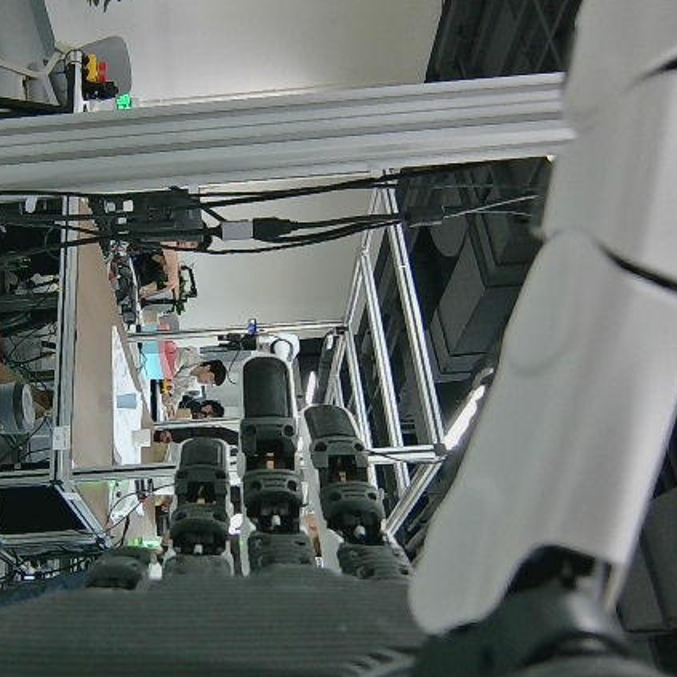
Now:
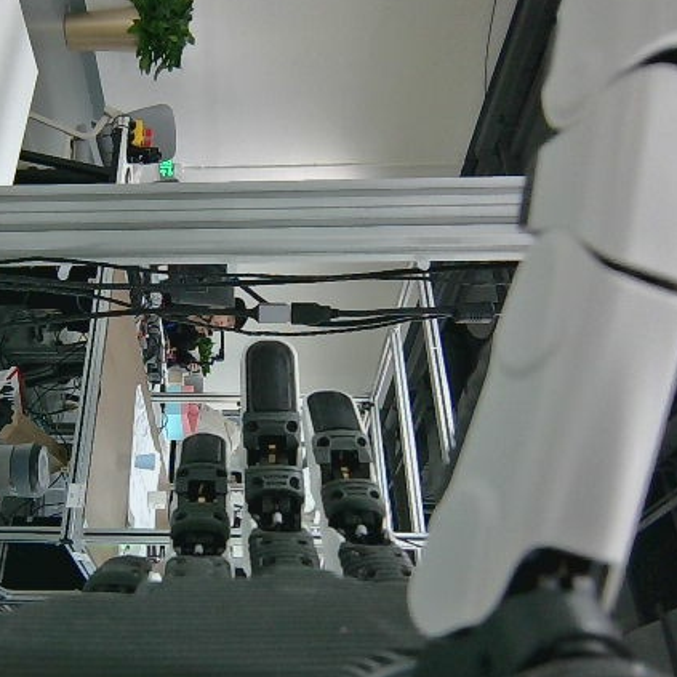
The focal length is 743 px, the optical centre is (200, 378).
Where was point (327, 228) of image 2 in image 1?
[284, 142]
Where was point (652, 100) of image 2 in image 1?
moved
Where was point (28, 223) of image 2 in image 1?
out of view
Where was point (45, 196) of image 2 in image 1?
[8, 129]
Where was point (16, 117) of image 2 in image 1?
out of view
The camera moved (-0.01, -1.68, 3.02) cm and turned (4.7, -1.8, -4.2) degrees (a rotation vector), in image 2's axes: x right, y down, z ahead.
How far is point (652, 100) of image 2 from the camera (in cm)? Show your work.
Match in image 1: it moved, so can't triangulate
Depth: about 8.7 cm
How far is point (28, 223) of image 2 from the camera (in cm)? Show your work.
Match in image 1: out of view, so can't triangulate
Depth: about 57.0 cm
